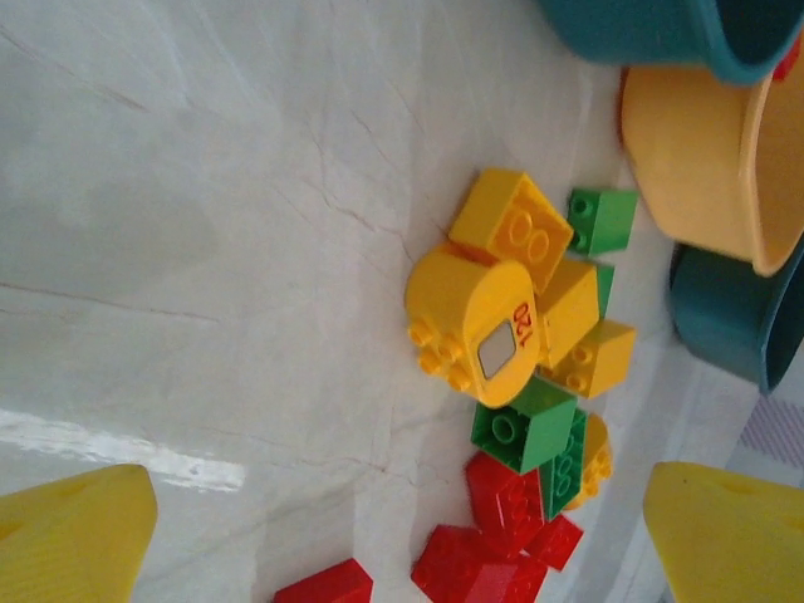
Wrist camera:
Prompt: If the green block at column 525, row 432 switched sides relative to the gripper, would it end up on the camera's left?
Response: Yes.

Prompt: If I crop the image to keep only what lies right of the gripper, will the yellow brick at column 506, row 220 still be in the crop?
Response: Yes.

